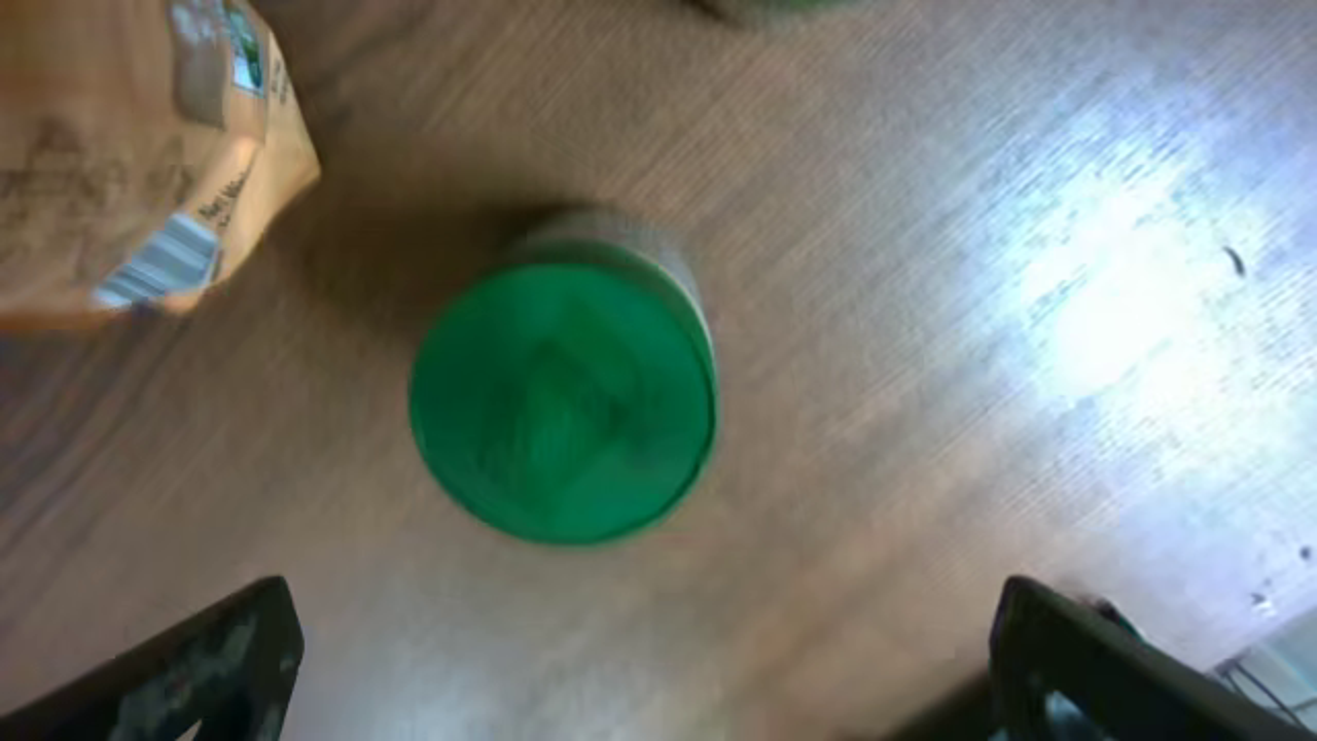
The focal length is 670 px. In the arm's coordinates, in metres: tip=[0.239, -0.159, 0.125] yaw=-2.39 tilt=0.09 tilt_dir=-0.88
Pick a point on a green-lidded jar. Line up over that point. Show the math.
Green-lidded jar: pixel (564, 377)
Going straight down, the gripper lands at: (652, 450)
Offset right in the picture: about -0.018 m
Offset up in the picture: about 0.017 m
Picture right, in the arm's axes = (cos(yaw), sin(yaw)) = (cos(-2.39), sin(-2.39)) = (-0.731, -0.683)
Picture up, in the arm's axes = (-sin(yaw), cos(yaw)) = (0.683, -0.731)
Move = offset right * picture right + offset up * picture up = -0.018 * (-0.731, -0.683) + 0.017 * (0.683, -0.731) = (0.025, 0.000) m
New position = tip + move = (0.239, -0.159) + (0.025, 0.000) = (0.264, -0.159) m
Distance to move = sqrt(0.025^2 + 0.000^2) = 0.025 m
Lined up before moving (within 0.02 m)? 0.025 >= 0.02, so no
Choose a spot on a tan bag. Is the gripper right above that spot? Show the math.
Tan bag: pixel (157, 155)
Going straight down, the gripper lands at: (652, 450)
Offset right in the picture: about -0.104 m
Offset up in the picture: about 0.060 m
Picture right, in the arm's axes = (cos(yaw), sin(yaw)) = (cos(-2.39), sin(-2.39)) = (-0.731, -0.683)
Picture up, in the arm's axes = (-sin(yaw), cos(yaw)) = (0.683, -0.731)
Move = offset right * picture right + offset up * picture up = -0.104 * (-0.731, -0.683) + 0.060 * (0.683, -0.731) = (0.117, 0.027) m
New position = tip + move = (0.239, -0.159) + (0.117, 0.027) = (0.356, -0.132) m
Distance to move = sqrt(0.117^2 + 0.027^2) = 0.120 m
Lined up (within 0.02 m)? 0.120 >= 0.02, so no
